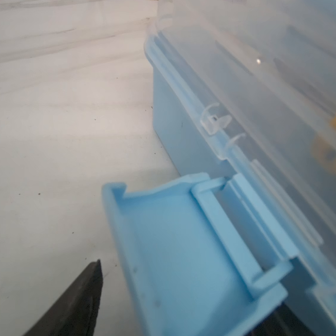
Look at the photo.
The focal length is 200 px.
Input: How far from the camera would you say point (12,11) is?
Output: I'd say 280 mm.
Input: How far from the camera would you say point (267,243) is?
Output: I'd say 71 mm.
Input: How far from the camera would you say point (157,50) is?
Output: I'd say 124 mm.
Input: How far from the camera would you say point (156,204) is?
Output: I'd say 75 mm.
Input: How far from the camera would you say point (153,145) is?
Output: I'd say 175 mm.
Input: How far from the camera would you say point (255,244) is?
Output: I'd say 76 mm.
